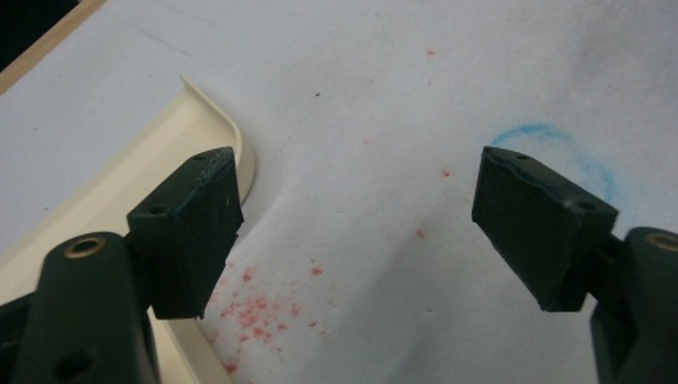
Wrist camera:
Is the gap between the camera and the spot at pixel <629, 188> smaller than 90mm? Write 1 for yes and 0 for no.
=> 0
Tell me the distance between the camera and the spot at pixel <288, 324>. In millimeters, please. No need to be exact. Tell me briefly.
=> About 140mm.
Tell me the distance from the viewpoint to the spot at pixel <330, 58>. In millimeters, please. No need to be exact. Tell me briefly.
=> I'd say 201mm.
is the spot at pixel <243, 98> behind the spot at pixel <189, 208> depth-wise
Write 1 for yes and 0 for no.
=> 1
Checking: how far is the spot at pixel <538, 103> from my camera right now, in millimeters? No need to be exact. Tell me briefly.
=> I'd say 151mm.
How much distance lies between the spot at pixel <189, 208> and the spot at pixel <330, 58>, point to point, in millimeters? No need to be exact. Tell me briefly.
=> About 149mm.
